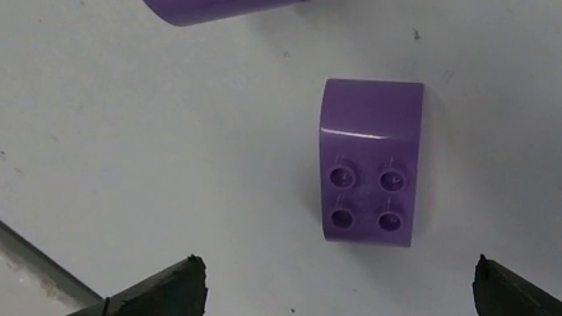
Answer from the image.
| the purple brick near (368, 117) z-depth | 16 centimetres |
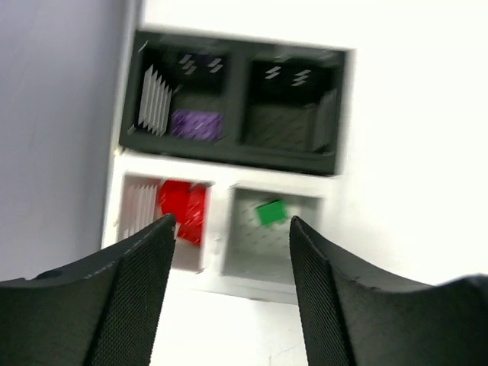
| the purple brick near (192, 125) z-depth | 34 centimetres |
